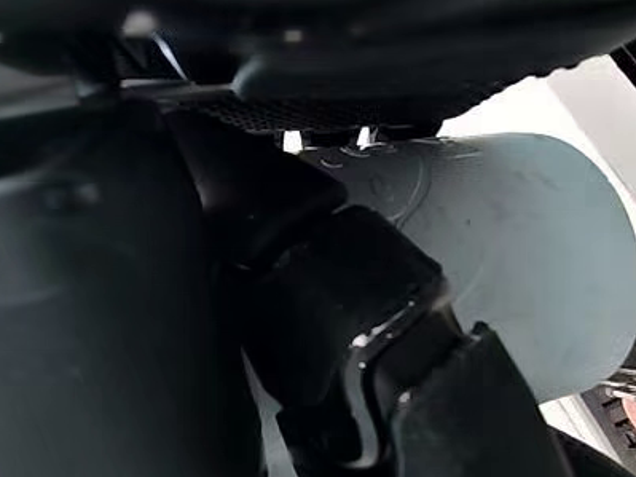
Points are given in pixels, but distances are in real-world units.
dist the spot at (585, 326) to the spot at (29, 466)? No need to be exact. 10 centimeters
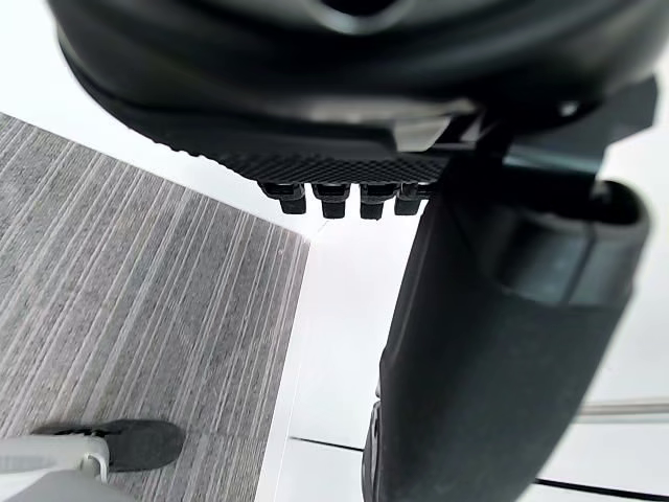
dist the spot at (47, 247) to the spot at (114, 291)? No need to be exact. 12 centimeters
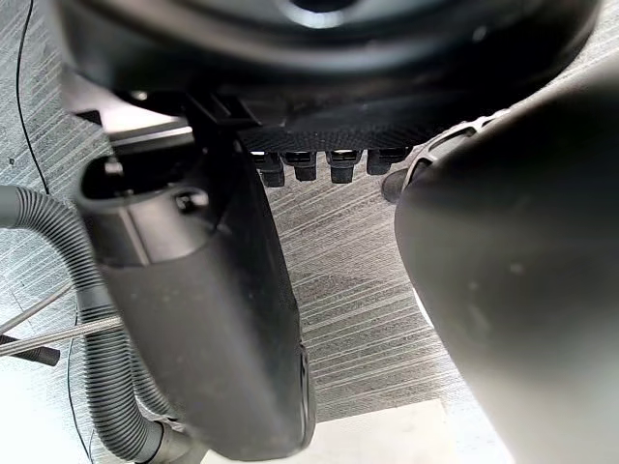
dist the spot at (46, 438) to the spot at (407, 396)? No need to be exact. 123 centimeters
